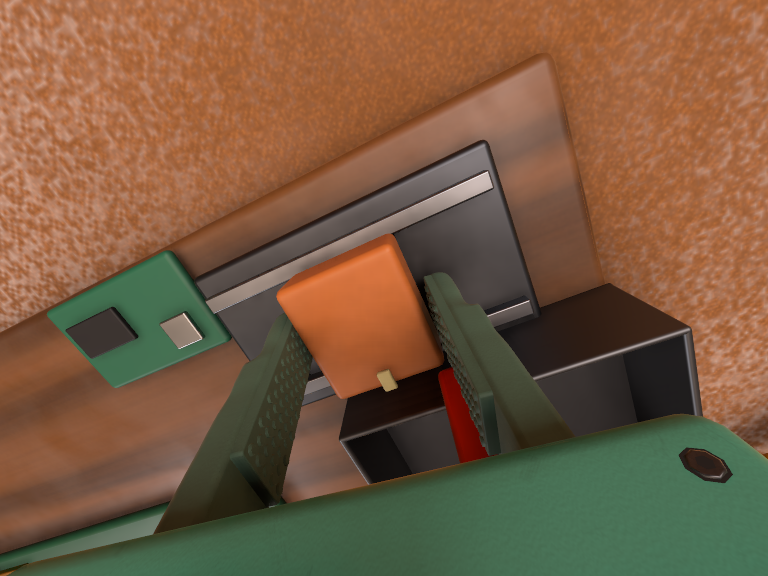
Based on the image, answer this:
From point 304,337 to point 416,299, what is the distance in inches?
1.86

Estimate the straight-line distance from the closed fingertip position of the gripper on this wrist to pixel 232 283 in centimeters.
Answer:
6.6

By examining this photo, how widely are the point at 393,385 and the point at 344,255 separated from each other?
2.25 inches

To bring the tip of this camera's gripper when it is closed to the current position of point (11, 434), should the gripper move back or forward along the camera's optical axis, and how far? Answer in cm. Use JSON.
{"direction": "forward", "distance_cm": 5.8}

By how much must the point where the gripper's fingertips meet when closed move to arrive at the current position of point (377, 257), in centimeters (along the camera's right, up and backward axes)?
(0.6, 1.9, 3.7)

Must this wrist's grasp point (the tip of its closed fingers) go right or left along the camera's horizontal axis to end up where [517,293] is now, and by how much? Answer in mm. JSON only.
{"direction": "right", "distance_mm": 71}

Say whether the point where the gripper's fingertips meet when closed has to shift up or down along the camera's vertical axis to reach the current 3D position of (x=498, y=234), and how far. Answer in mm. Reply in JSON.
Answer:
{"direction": "up", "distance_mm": 31}

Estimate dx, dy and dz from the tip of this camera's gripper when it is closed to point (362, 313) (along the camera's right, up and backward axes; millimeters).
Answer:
(0, -2, 29)

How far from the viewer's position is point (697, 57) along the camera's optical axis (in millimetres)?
124

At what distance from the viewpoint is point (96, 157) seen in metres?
0.149

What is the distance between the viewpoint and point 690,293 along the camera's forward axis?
159 millimetres

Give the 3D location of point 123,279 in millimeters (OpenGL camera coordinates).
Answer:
(-130, 4, -152)

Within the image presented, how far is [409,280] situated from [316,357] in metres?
0.050

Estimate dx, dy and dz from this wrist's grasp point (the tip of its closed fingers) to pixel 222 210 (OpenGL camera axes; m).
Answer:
(-0.074, 0.047, -0.009)

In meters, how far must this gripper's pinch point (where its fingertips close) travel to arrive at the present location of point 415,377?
0.042

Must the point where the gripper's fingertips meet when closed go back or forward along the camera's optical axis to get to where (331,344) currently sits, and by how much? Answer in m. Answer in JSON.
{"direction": "back", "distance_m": 0.023}

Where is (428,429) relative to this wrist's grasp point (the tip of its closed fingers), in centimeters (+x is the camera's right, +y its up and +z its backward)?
(3.5, -7.6, -3.6)

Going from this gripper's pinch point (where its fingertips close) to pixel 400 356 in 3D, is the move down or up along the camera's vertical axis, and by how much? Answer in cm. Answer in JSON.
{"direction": "down", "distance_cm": 2.0}

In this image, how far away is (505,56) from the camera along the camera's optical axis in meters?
0.126

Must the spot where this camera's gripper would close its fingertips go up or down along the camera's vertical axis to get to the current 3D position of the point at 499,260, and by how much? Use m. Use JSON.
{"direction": "up", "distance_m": 0.020}
